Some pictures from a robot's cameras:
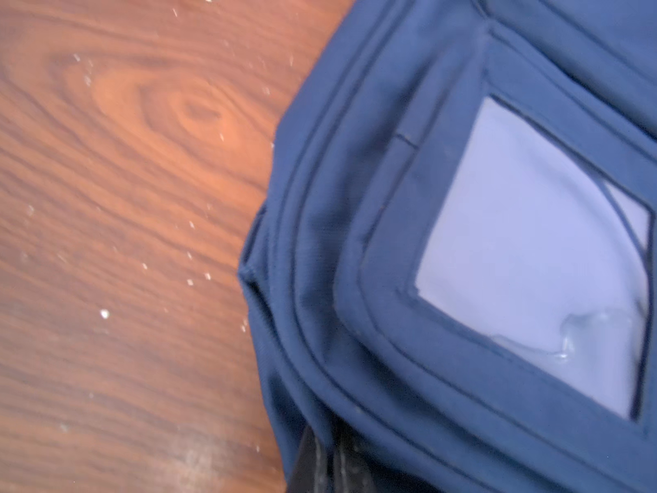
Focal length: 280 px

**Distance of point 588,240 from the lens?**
Roughly 11.3 cm.

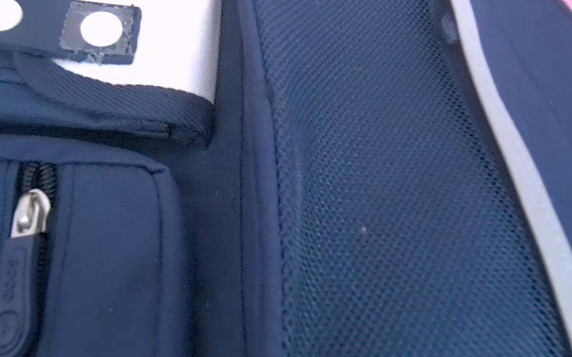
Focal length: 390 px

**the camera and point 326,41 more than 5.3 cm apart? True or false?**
True.

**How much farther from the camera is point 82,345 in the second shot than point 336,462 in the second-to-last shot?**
4.6 cm.

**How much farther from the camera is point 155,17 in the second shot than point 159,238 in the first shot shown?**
2.3 cm.

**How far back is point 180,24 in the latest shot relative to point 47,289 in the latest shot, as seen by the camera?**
Roughly 3.1 cm.

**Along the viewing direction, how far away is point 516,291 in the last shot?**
Roughly 11.1 cm.

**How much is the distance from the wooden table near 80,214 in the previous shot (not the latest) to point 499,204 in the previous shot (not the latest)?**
Roughly 17.8 cm.

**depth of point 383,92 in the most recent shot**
Roughly 12.8 cm.

